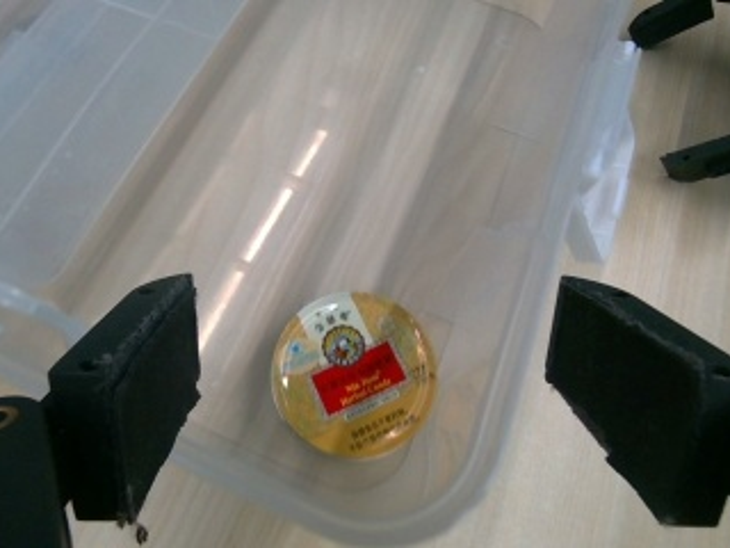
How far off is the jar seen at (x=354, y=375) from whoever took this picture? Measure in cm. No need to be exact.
21

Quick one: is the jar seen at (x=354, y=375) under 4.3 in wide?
Yes

